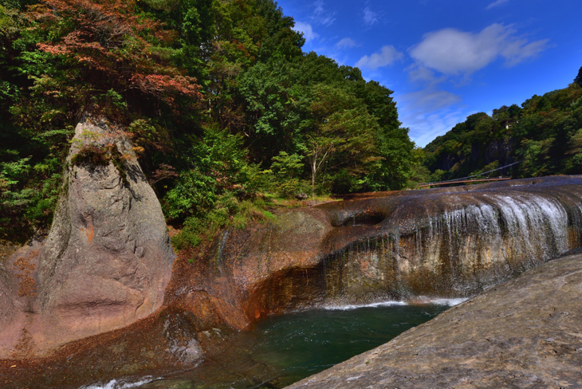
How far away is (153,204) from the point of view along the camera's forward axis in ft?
30.4

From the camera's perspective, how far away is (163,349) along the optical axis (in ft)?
21.9

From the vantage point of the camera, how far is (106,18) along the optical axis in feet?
29.2

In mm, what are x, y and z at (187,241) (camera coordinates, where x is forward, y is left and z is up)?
(9567, 3526, -1607)

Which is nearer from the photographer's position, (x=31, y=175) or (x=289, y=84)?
(x=31, y=175)

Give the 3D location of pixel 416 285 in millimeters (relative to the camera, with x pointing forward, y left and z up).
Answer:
(10446, -4014, -3056)

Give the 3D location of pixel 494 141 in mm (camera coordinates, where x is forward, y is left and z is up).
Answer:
(70189, -41173, 10608)

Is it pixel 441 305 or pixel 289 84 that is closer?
pixel 441 305

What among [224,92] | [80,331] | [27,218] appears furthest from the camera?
[224,92]

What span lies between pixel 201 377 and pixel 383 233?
730cm

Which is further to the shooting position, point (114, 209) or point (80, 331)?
point (114, 209)

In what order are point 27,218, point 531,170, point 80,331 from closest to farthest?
point 80,331
point 27,218
point 531,170

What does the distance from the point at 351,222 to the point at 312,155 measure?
658 cm

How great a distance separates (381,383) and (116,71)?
35.3ft

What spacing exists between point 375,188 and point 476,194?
9.25m

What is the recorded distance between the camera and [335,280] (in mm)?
10249

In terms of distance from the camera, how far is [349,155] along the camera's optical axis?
18065 mm

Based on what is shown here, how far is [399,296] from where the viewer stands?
10.3 metres

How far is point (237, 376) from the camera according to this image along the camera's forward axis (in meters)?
6.18

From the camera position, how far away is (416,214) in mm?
11259

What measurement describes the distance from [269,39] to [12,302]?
63.6 feet

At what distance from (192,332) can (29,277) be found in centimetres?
500

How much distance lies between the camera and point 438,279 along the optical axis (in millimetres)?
10469
